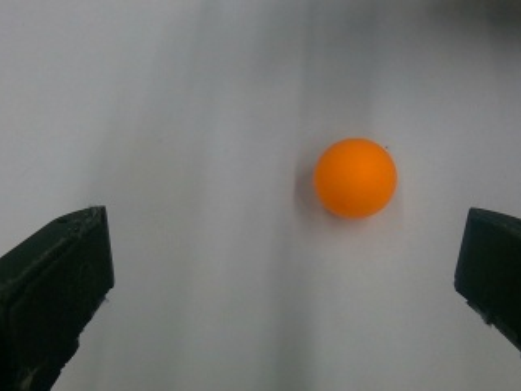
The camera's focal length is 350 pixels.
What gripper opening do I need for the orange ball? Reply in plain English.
The orange ball: about 3.8 cm.

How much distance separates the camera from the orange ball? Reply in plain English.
Looks like 16.4 cm.

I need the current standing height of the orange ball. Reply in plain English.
It stands 3.6 cm high.

